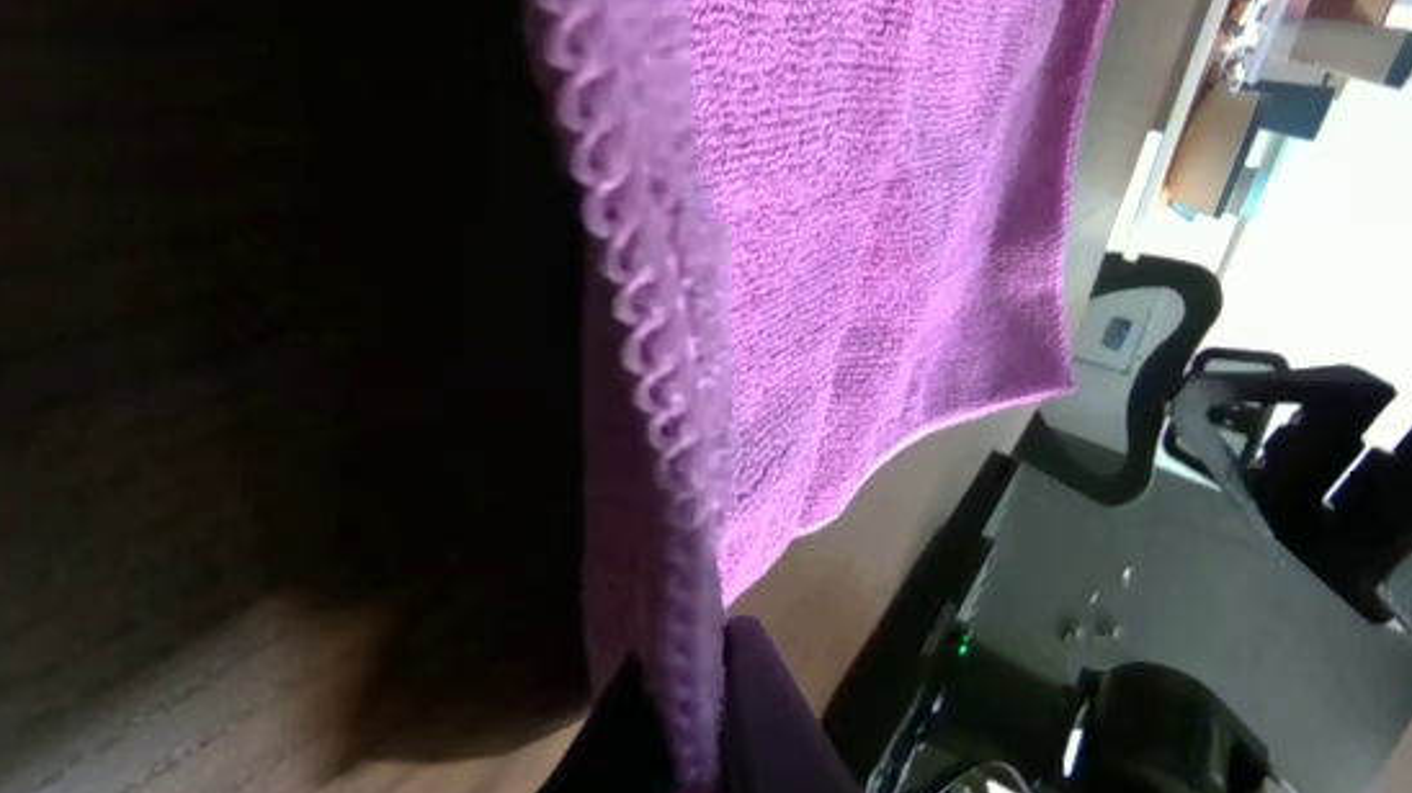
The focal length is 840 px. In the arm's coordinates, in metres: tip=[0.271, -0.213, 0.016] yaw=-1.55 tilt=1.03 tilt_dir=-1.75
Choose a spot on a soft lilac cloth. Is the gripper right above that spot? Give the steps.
Soft lilac cloth: pixel (820, 50)
Where the gripper would land: (498, 550)
Gap right in the image ≈ 0.078 m
Gap up in the image ≈ 0.044 m
Image right, in the arm's axes = (cos(yaw), sin(yaw)) = (cos(-1.55), sin(-1.55)) = (0.021, -1.000)
Image up, in the arm's axes = (-sin(yaw), cos(yaw)) = (1.000, 0.021)
Move = gap right · image right + gap up · image up = 0.078 · (0.021, -1.000) + 0.044 · (1.000, 0.021) = (0.046, -0.077) m
New position = tip + move = (0.271, -0.213) + (0.046, -0.077) = (0.317, -0.290) m
Distance to move = √(0.046² + (-0.077)²) = 0.090 m
Lined up (within 0.02 m)? 0.090 ≥ 0.02, so no
